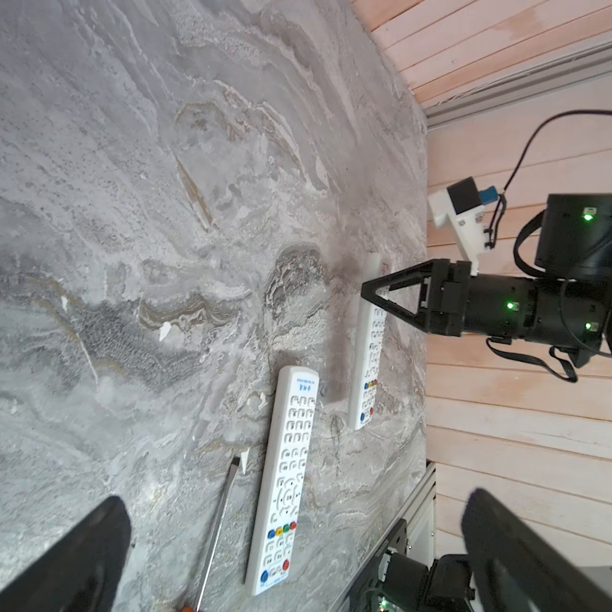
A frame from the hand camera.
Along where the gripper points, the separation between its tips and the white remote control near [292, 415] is 18 cm.
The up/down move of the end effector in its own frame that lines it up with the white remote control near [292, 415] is 13 cm down.
